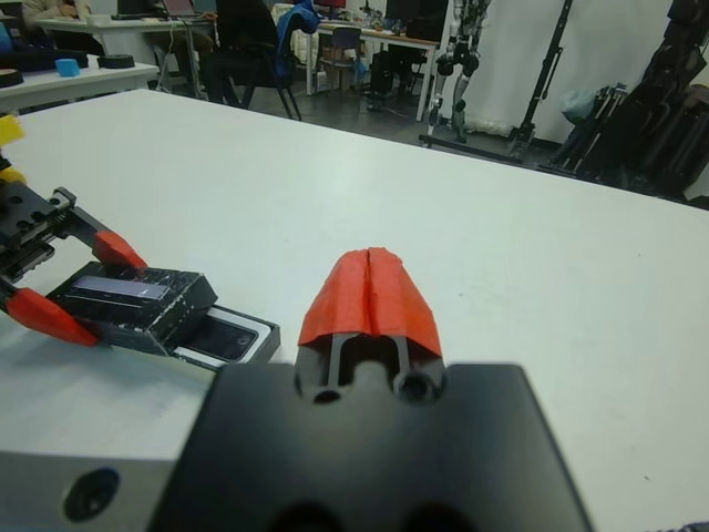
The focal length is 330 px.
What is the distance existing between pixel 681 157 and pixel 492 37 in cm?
173.8

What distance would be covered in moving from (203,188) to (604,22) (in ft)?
10.877

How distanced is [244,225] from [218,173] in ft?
0.501

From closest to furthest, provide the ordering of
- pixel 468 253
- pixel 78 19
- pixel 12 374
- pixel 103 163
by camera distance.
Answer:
pixel 12 374 < pixel 468 253 < pixel 103 163 < pixel 78 19

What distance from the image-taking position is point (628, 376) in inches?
10.51

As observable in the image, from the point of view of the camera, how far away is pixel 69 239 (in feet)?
1.081

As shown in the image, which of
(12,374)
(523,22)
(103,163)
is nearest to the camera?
(12,374)

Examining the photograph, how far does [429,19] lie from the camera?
3.244 meters

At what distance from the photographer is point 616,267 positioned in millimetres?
389

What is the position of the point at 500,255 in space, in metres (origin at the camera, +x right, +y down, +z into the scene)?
(0.157, -0.037, 0.385)

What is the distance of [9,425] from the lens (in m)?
0.189

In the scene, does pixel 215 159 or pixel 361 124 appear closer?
pixel 215 159

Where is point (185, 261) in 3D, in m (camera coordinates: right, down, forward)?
(-0.176, -0.025, 0.323)

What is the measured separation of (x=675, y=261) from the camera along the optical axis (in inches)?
16.33

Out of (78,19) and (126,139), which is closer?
(126,139)

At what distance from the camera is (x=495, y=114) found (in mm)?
3048

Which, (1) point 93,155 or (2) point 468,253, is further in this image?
(1) point 93,155

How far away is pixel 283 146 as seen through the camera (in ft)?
1.895

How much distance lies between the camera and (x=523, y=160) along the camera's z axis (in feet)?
8.916

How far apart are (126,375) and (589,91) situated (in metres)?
3.424

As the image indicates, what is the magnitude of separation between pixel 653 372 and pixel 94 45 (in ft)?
11.550

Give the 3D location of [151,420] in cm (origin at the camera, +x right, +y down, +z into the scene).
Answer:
(-13.2, 8.2, 20.2)

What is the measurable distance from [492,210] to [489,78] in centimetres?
311.9
